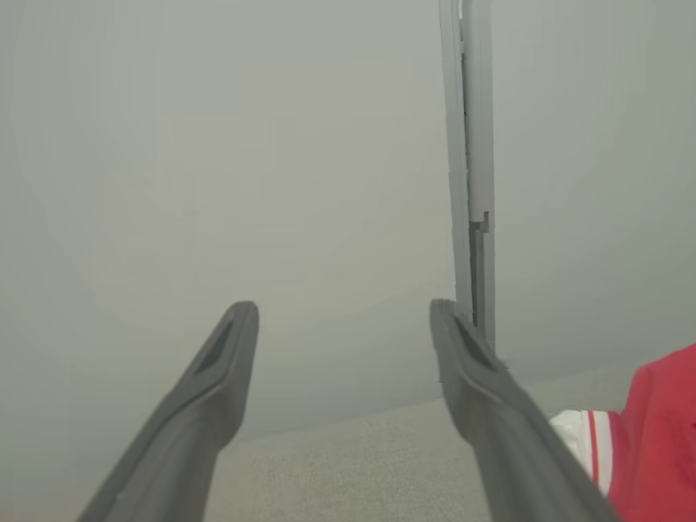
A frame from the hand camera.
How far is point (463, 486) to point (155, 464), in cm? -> 30.9 centimetres
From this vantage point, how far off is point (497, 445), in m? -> 0.069 metres
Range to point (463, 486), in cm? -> 31.8 centimetres
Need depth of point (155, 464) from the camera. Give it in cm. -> 6.3 centimetres
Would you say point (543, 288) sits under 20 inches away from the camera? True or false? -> False
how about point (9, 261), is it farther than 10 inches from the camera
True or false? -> True
